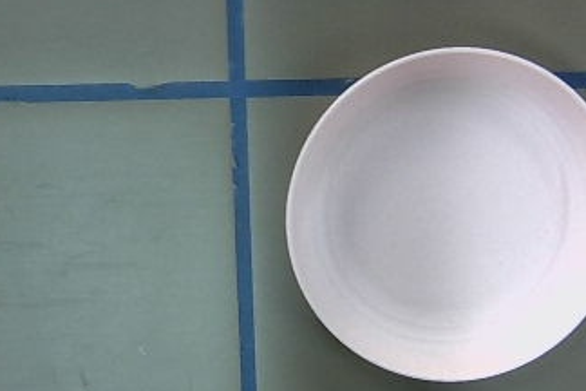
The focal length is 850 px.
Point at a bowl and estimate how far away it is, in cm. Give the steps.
Pixel: (458, 192)
Edges: (335, 335), (576, 93)
Span in pixels = sqrt((576 - 335)**2 + (335 - 93)**2) = 342 px
Actual span ~ 19.5 cm
Depth = focal length * actual span / span in pixels = 850 * 19.5 / 342 = 48.5 cm
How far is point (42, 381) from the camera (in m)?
0.534
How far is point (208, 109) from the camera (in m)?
0.498
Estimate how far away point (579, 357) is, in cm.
53.9
